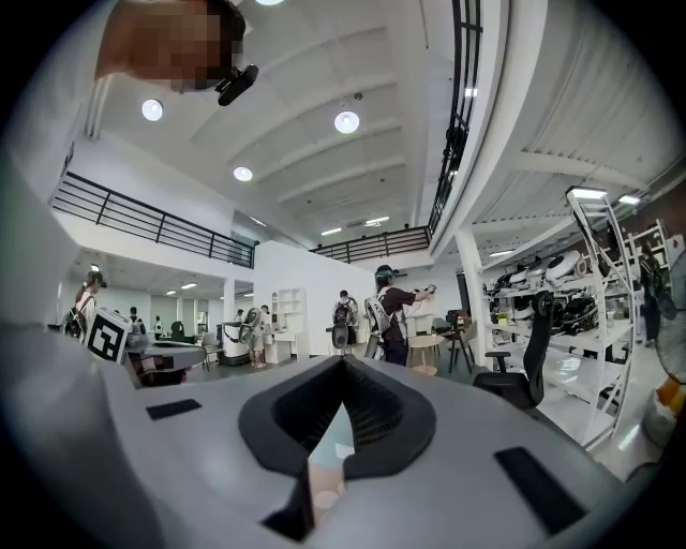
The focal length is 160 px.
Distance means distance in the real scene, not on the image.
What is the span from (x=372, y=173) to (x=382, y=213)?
2.81 metres

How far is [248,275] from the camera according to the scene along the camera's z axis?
15.924 feet

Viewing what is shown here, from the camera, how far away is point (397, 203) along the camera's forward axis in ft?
24.42

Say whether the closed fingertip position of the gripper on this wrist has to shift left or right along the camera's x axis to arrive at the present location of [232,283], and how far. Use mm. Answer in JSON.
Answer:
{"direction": "left", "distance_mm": 3363}

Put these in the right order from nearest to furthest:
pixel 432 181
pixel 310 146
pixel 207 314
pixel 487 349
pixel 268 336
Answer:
1. pixel 487 349
2. pixel 268 336
3. pixel 310 146
4. pixel 432 181
5. pixel 207 314

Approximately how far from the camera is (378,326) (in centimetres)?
173.4

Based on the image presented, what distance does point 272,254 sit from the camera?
15.804 feet

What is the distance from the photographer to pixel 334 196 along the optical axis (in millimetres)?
6829

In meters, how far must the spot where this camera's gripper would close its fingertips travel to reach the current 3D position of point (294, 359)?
4.52

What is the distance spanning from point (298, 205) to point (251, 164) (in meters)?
2.83

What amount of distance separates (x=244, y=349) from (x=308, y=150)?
6251mm

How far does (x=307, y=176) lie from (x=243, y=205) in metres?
2.62

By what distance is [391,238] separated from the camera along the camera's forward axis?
546.5 centimetres

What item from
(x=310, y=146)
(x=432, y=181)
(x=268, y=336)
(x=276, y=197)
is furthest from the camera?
(x=276, y=197)

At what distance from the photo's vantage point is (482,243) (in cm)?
383.9

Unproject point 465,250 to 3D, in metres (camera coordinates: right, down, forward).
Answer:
(2.054, -0.423, 2.343)

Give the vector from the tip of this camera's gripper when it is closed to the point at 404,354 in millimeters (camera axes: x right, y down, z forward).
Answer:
(688, 836, 1547)

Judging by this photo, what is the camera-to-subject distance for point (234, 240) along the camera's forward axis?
4.71m

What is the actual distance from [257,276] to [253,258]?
768 mm

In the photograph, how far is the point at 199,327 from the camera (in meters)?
7.07

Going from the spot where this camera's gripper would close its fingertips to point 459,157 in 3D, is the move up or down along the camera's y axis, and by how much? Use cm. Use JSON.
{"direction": "up", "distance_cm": 209.1}

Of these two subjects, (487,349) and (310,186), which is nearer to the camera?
(487,349)

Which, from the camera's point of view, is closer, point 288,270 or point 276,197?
point 288,270

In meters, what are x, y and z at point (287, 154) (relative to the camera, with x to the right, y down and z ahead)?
(-1.895, -4.064, 4.560)

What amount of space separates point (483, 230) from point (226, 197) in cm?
729.5

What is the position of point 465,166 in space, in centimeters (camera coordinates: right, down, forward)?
(147.7, -132.1, 146.9)

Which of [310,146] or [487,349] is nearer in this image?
[487,349]
